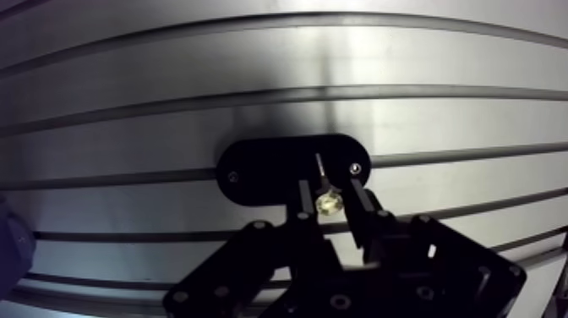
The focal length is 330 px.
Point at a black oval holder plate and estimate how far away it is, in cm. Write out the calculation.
Position in the image: (263, 166)
Edges: (215, 175), (370, 165)
Size in the image = √((370 − 215)² + (175 − 165)²) = 155 px
Actual size ≈ 10.4 cm
Depth = focal length × actual size ÷ size in the image = 330 × 10.4 ÷ 155 = 22.1 cm
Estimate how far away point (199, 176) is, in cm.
23.0
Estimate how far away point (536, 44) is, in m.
0.194
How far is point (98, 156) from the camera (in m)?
0.218
